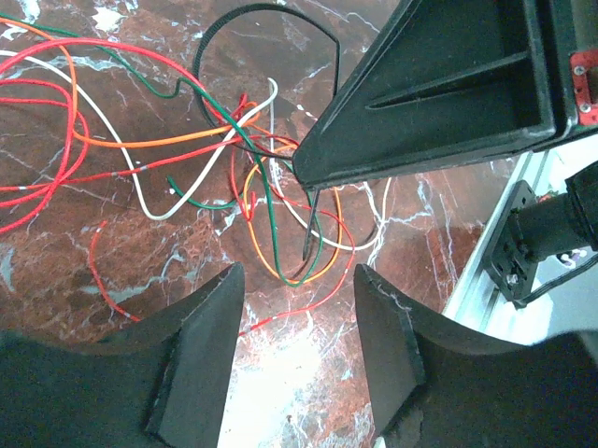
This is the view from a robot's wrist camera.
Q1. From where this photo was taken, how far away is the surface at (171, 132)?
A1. 22.8 cm

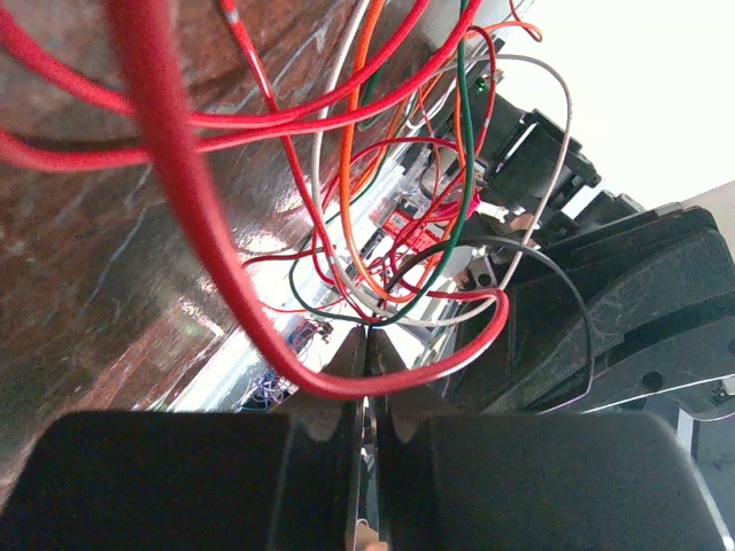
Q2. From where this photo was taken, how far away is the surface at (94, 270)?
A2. 6.5 cm

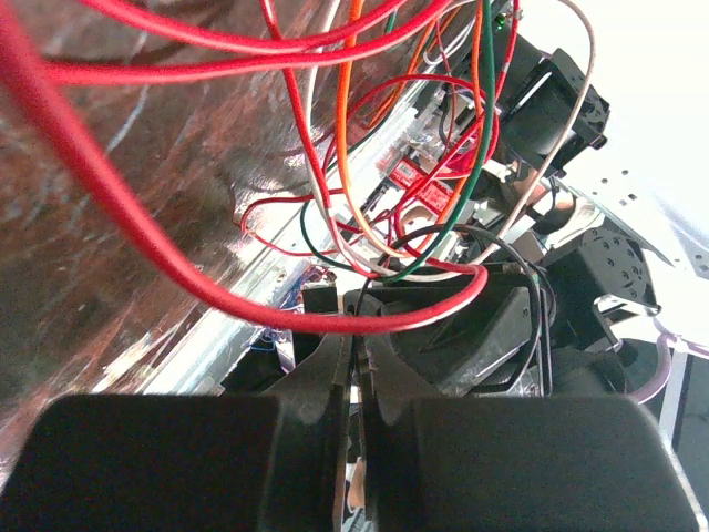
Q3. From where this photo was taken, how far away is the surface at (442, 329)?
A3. 17.1 cm

